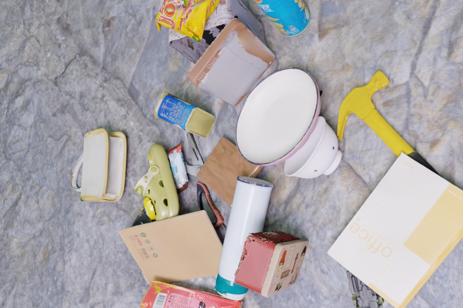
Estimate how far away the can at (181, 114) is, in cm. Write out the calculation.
Endpoints: (156, 103), (212, 127)
True span ≈ 12.4 cm
Apparent span = √((212 - 156)² + (127 - 103)²) = 61 px
Focal length ≈ 430 px
Depth = focal length × true span / apparent span = 430 × 12.4 / 61 = 87.4 cm
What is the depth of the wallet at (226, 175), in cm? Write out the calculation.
Endpoints: (215, 145), (256, 177)
True span ≈ 10.0 cm
Apparent span = √((256 - 215)² + (177 - 145)²) = 52 px
Depth = focal length × true span / apparent span = 430 × 10.0 / 52 = 82.7 cm
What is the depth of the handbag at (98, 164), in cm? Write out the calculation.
Endpoints: (98, 128), (98, 201)
True span ≈ 17.1 cm
Apparent span = 201 - 128 = 73 px
Depth = focal length × true span / apparent span = 430 × 17.1 / 73 = 100.7 cm
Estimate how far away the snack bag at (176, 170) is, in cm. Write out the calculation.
Endpoints: (173, 147), (182, 190)
True span ≈ 9.2 cm
Apparent span = √((182 - 173)² + (190 - 147)²) = 44 px
Depth = focal length × true span / apparent span = 430 × 9.2 / 44 = 89.9 cm
